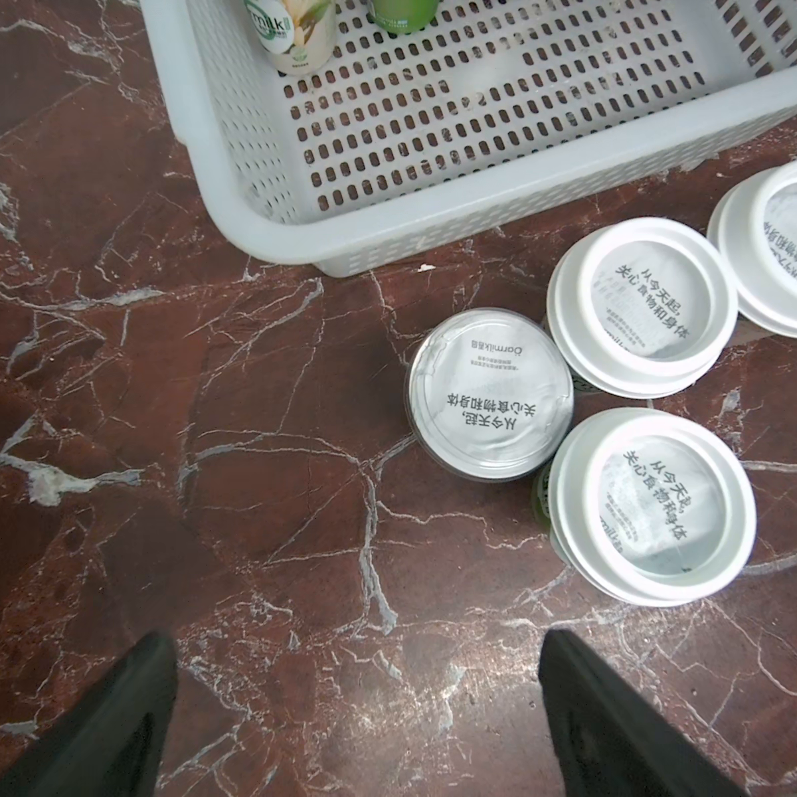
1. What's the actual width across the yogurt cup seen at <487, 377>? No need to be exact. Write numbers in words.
Seven centimetres
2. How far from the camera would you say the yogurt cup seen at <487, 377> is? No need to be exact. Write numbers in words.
Twenty centimetres
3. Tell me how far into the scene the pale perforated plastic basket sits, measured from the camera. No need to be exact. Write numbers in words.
Twenty-eight centimetres
